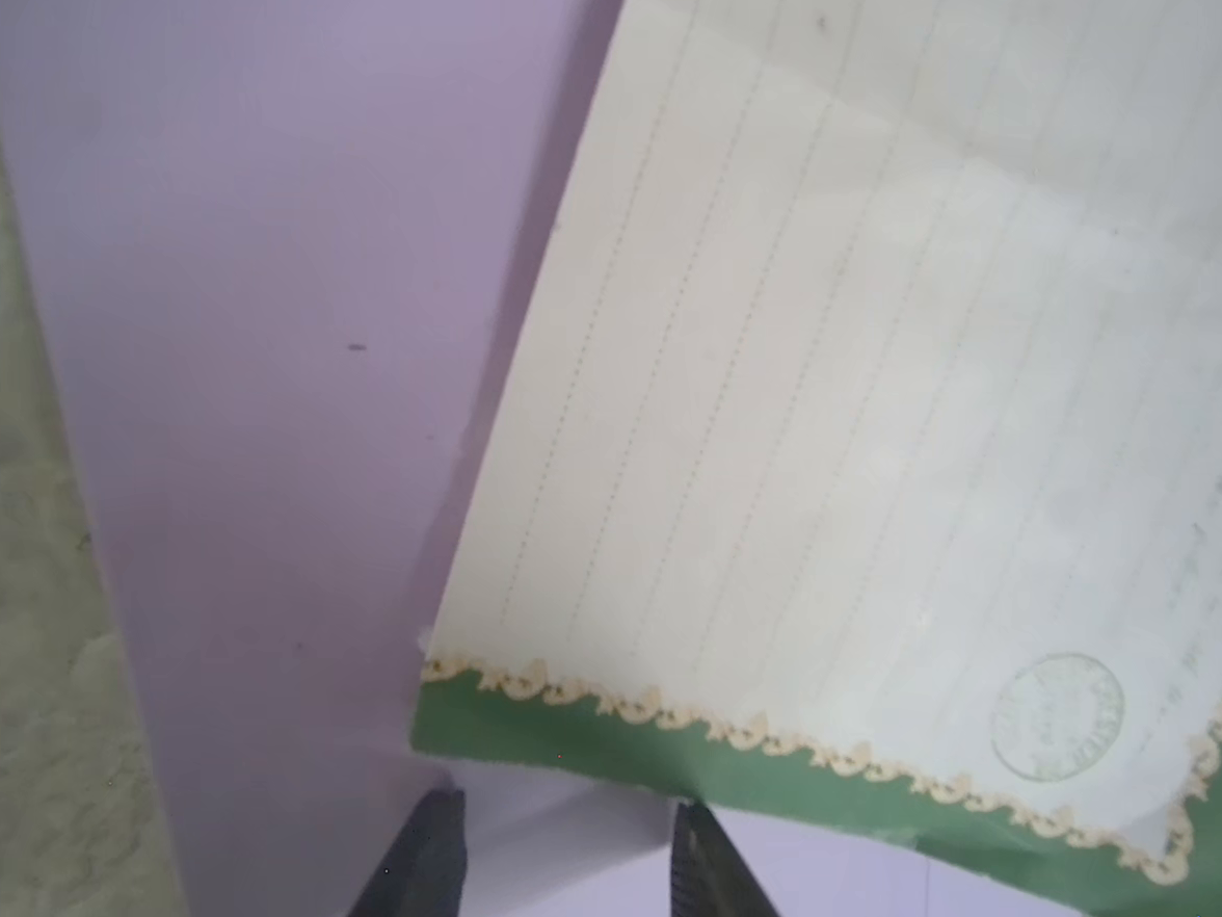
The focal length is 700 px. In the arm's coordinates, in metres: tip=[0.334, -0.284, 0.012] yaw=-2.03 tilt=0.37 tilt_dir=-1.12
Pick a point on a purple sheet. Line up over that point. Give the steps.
Purple sheet: pixel (291, 95)
Going straight down, the gripper lands at: (554, 813)
Offset right in the image ≈ -0.028 m
Offset up in the image ≈ 0.086 m
Image right, in the arm's axes = (cos(yaw), sin(yaw)) = (cos(-2.03), sin(-2.03)) = (-0.443, -0.896)
Image up, in the arm's axes = (-sin(yaw), cos(yaw)) = (0.896, -0.443)
Move = offset right * image right + offset up * image up = -0.028 * (-0.443, -0.896) + 0.086 * (0.896, -0.443) = (0.089, -0.013) m
New position = tip + move = (0.334, -0.284) + (0.089, -0.013) = (0.423, -0.297) m
Distance to move = sqrt(0.089^2 + (-0.013)^2) = 0.090 m
Already lined up (within 0.02 m)? 0.090 >= 0.02, so no
